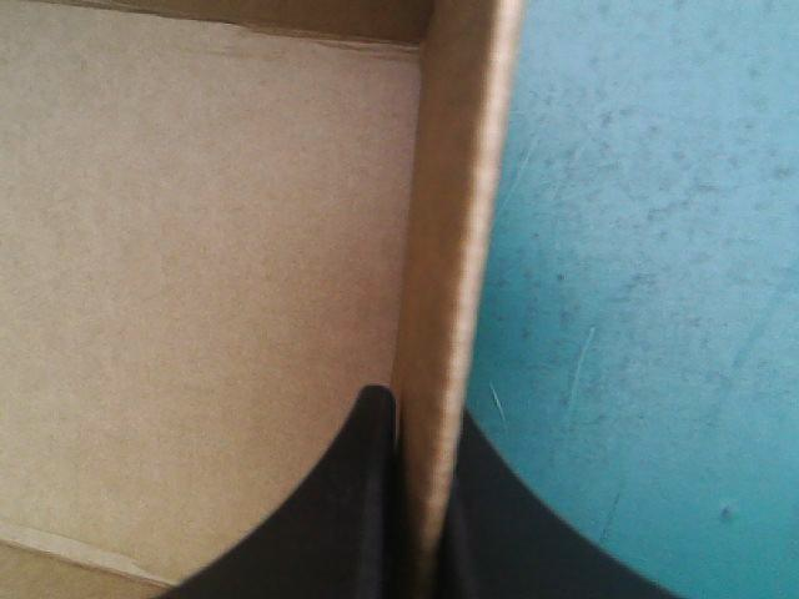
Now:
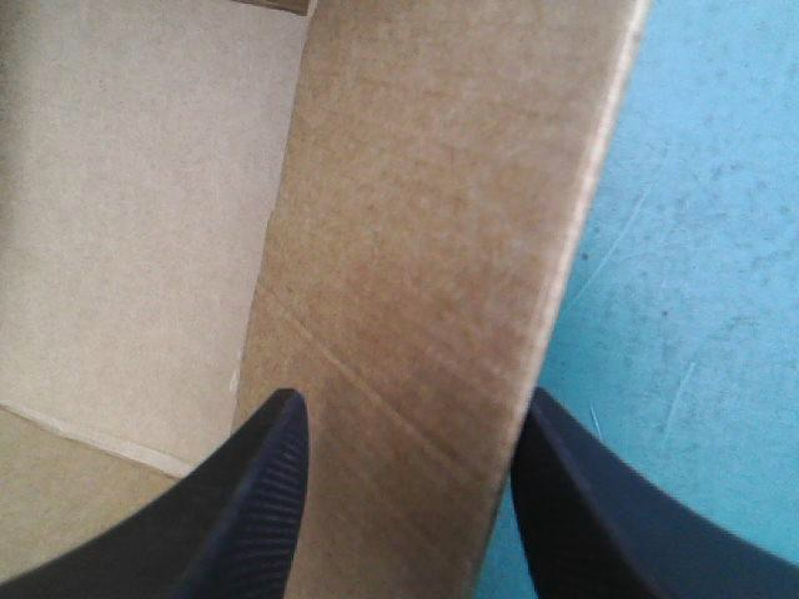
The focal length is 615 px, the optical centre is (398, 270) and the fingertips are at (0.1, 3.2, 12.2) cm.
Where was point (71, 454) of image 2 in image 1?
out of view
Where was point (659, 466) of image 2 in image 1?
[566, 441]
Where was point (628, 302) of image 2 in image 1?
[521, 268]
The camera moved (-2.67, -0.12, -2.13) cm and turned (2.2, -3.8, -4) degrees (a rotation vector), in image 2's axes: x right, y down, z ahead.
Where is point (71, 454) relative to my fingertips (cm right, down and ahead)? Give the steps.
In image 1: out of view, so can't triangulate
Estimated depth ≈ 23.9 cm
Right of the camera ≈ -12.5 cm
Down from the camera ≈ 7.1 cm
Offset = (right, down, depth) - fingertips = (-12.5, 7.1, 23.9) - (0.1, 3.2, 12.2) = (-12.6, 3.9, 11.7) cm
Between the fingers? no
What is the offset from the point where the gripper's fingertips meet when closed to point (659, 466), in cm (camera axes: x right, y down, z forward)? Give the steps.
In image 1: (566, 441)
Lens distortion: small
Without the rotation = (566, 441) rotated by (-2.2, 3.8, 4) degrees = (599, 484)
Shift in x = 599 - 659 = -60 px
Pixels from centre = 599 - 398 = 201 px
Depth = (focal length * move right - pixels from centre * move ahead) / shift = (615 * (-2.67) - 201 * (-2.13)) / (-60) = (-1642.05 - (-428.13)) / (-60) = -1213.92 / (-60) = 20.2 cm
Right of the camera = (x - centre x) * depth / focal length = (659 - 398) * 20.2 / 615 = 8.6 cm
Down from the camera = (y - centre y) * depth / focal length = (466 - 270) * 20.2 / 615 = 6.4 cm
Offset = (right, down, depth) - fingertips = (8.6, 6.4, 20.2) - (0.1, 3.2, 12.2) = (8.5, 3.2, 8.0) cm
Between the fingers? no
